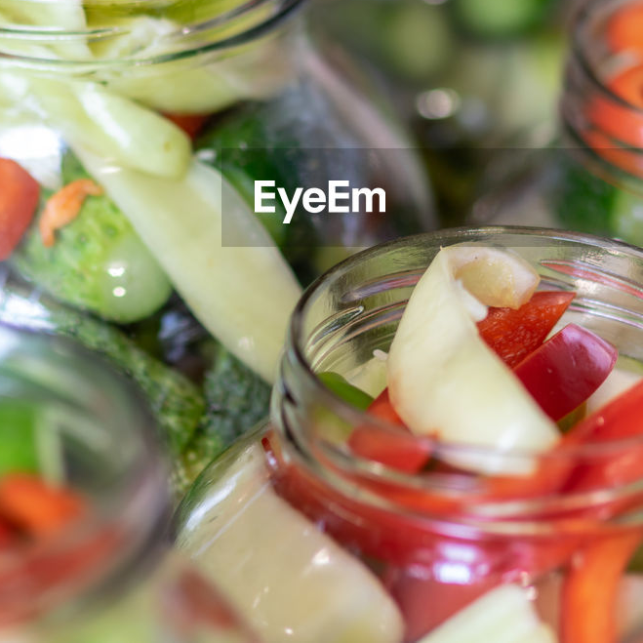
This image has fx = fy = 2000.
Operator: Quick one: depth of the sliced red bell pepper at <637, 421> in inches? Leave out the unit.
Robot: 13
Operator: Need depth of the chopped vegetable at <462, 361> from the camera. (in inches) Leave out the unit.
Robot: 13
